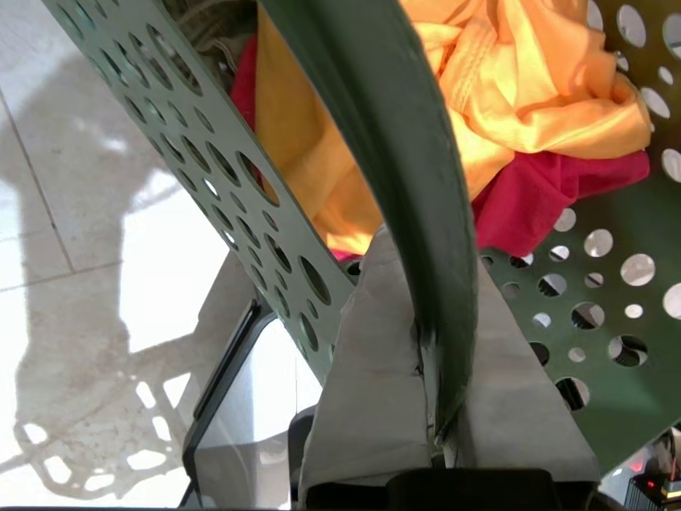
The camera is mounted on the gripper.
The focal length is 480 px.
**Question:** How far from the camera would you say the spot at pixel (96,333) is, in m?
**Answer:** The spot at pixel (96,333) sits about 0.682 m away.

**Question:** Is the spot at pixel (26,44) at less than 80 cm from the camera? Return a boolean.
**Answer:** True

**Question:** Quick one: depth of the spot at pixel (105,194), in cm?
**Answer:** Roughly 62.4 cm from the viewpoint.

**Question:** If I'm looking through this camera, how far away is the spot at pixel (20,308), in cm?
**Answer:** Approximately 64.2 cm.

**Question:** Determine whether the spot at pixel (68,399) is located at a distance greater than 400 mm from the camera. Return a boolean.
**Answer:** True

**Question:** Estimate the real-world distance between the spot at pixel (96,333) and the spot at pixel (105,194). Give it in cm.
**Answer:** My estimate is 19.9 cm.

